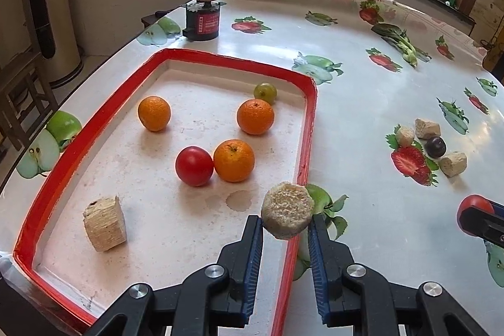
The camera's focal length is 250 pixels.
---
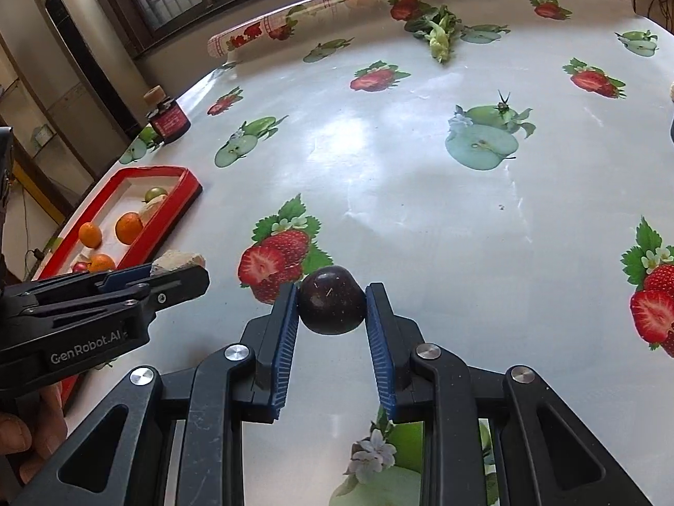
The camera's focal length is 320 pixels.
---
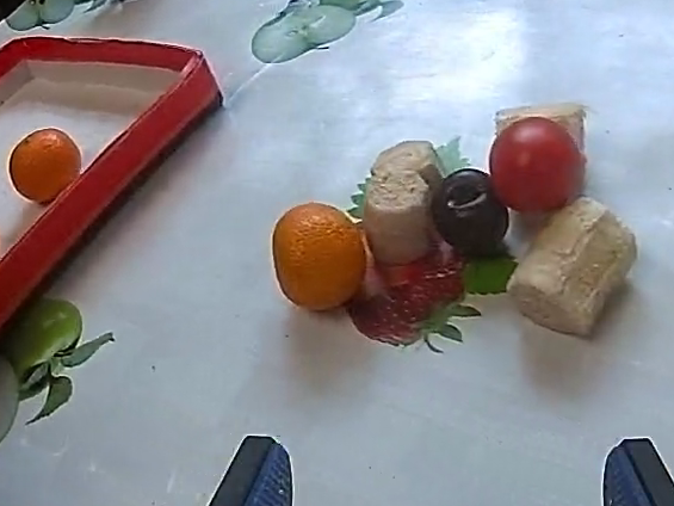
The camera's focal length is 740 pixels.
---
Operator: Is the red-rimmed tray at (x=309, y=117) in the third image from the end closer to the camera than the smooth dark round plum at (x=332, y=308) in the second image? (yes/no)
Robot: No.
